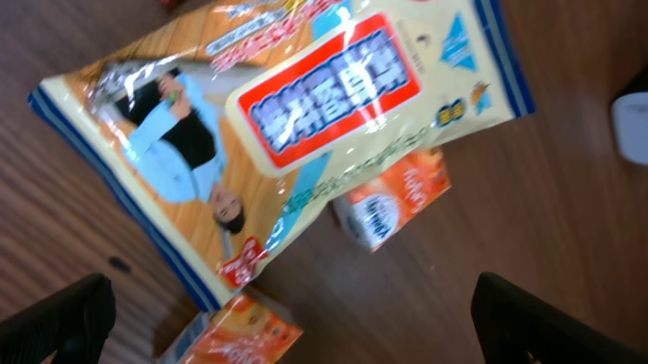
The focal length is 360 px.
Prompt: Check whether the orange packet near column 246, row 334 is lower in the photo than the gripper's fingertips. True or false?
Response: True.

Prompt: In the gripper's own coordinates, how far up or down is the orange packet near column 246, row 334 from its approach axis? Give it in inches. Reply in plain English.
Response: For the arm to point straight at the orange packet near column 246, row 334, its up/down shift in the gripper's frame is 4.0 in down.

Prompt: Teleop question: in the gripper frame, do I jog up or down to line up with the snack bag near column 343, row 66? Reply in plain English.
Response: For pointing at the snack bag near column 343, row 66, the required vertical shift in the gripper frame is up.

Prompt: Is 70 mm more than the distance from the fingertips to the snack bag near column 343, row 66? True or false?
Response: false

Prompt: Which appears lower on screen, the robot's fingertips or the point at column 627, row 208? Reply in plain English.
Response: In the 2D image, the robot's fingertips appear lower than the point at column 627, row 208.

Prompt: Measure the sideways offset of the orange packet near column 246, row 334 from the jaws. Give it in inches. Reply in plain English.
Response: The lateral shift required before the jaws line up with the orange packet near column 246, row 334 is 1.0 in to the left.

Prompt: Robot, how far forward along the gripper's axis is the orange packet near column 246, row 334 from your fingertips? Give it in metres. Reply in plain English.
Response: Along where the gripper points, the separation between its tips and the orange packet near column 246, row 334 is 0.068 m.

